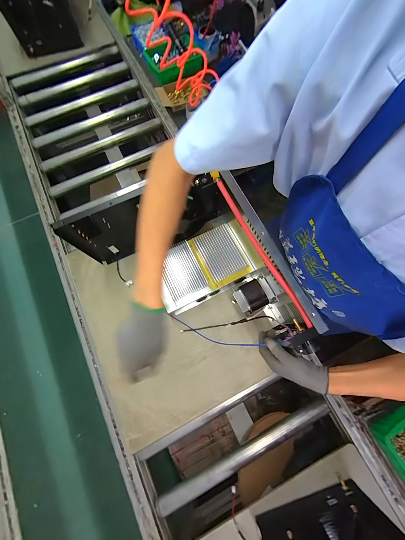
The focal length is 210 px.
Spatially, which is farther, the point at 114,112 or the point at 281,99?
the point at 114,112

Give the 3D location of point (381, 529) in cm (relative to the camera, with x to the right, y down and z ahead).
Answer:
(38.1, 55.4, 44.4)

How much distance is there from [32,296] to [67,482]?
0.658m

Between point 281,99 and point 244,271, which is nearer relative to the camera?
point 281,99

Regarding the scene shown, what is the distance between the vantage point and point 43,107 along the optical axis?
103.5cm

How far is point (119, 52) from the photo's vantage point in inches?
44.54

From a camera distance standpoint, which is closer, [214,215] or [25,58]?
[214,215]

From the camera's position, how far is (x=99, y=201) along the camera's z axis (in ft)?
2.781

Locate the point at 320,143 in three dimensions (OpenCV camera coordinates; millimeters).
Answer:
(126, -135, 222)

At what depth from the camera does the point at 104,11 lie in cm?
138.7

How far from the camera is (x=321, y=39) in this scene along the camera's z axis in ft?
0.539

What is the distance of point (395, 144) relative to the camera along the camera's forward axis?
16.6cm

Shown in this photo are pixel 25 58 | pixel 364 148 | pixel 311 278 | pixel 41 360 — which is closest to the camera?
pixel 364 148

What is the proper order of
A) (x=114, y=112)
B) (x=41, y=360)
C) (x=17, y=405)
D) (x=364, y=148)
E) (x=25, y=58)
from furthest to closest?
(x=25, y=58) > (x=114, y=112) > (x=41, y=360) > (x=17, y=405) > (x=364, y=148)

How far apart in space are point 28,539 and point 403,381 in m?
1.025

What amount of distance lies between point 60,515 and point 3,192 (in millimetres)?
1117

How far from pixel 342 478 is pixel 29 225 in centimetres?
135.8

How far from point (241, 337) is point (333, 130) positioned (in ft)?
2.024

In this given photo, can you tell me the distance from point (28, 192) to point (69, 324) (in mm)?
567

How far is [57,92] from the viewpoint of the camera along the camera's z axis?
108.8 cm

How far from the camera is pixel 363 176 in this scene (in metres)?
0.198

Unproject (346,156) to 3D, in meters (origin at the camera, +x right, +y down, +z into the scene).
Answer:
(0.143, -0.113, 0.208)

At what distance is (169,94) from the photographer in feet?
3.297
